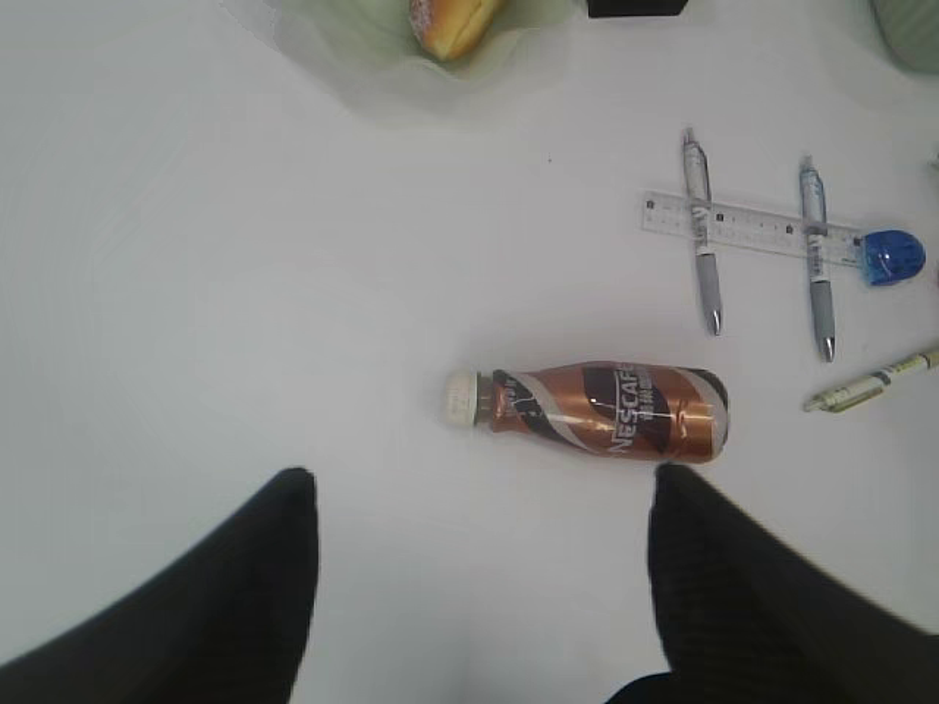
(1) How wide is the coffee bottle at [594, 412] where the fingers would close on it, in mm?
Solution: About 51 millimeters, judging by the image.
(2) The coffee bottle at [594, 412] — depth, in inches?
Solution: Looks like 16.2 inches.
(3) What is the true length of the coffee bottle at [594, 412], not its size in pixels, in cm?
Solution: That's around 16.4 centimeters.
